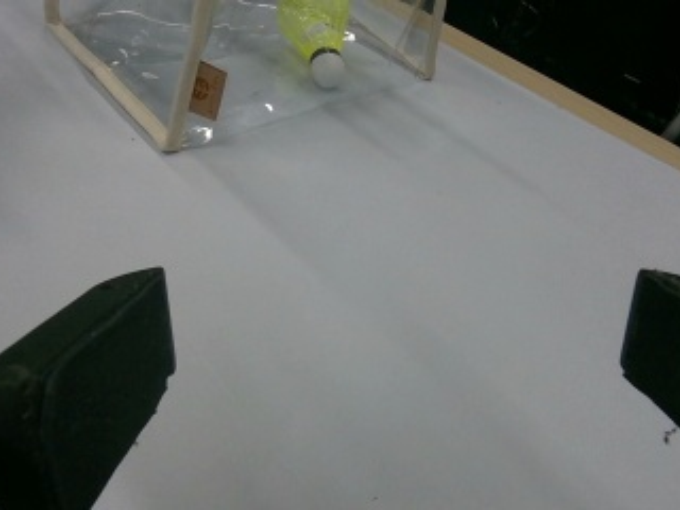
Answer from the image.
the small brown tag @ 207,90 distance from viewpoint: 281 millimetres
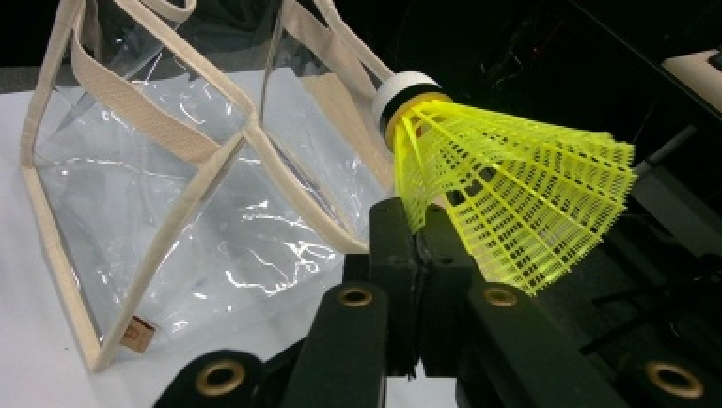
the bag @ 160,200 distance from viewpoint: 385 millimetres
